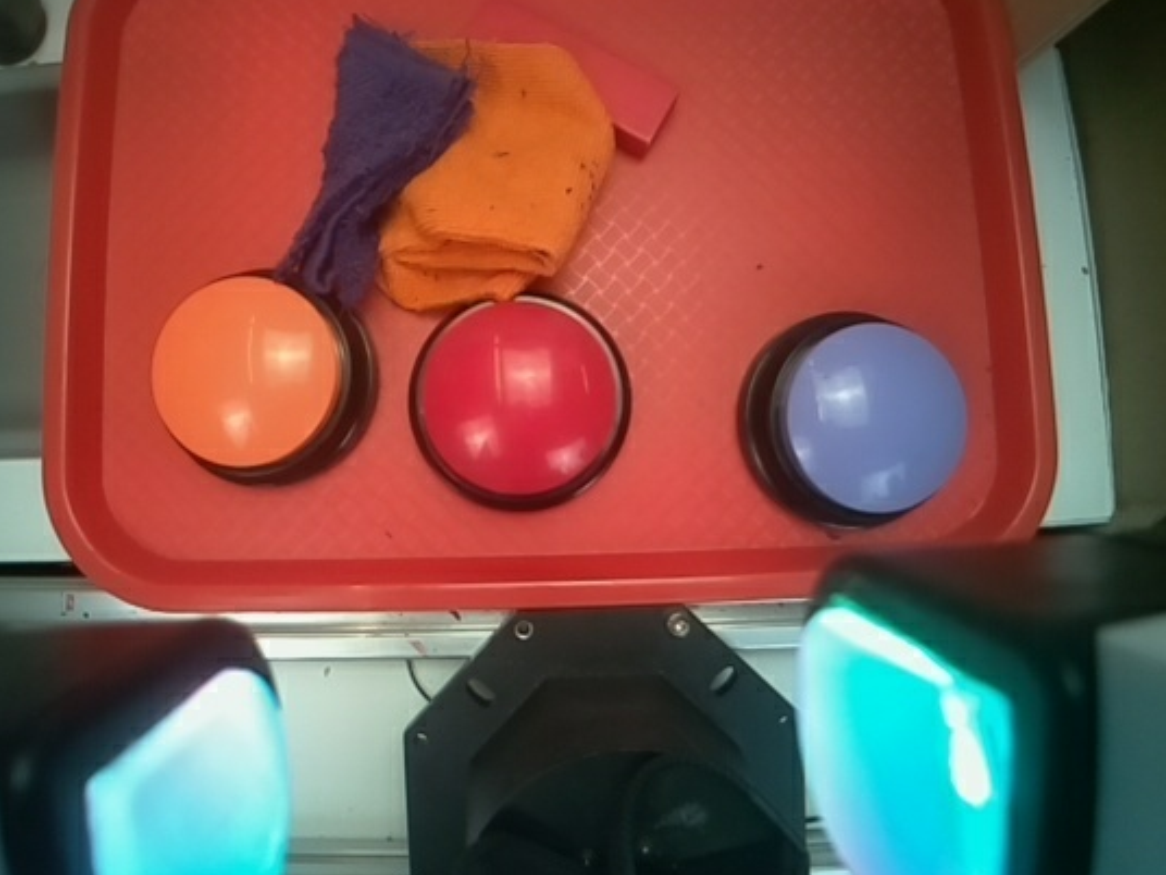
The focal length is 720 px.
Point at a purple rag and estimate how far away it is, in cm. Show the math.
Location: (383, 149)
Edges: (293, 284), (421, 51)
Size in the image = sqrt((421 - 293)**2 + (284 - 51)**2) = 266 px
Real size ~ 10.3 cm
Depth = focal length * real size / size in the image = 720 * 10.3 / 266 = 27.9 cm
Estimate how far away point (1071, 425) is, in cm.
30.4
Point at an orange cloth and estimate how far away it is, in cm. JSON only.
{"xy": [507, 166], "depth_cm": 26.6}
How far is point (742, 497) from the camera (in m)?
0.288
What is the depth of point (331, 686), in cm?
27.8
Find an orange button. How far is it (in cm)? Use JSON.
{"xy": [255, 375], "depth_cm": 25.4}
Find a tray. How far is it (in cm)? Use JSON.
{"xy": [910, 136], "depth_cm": 30.3}
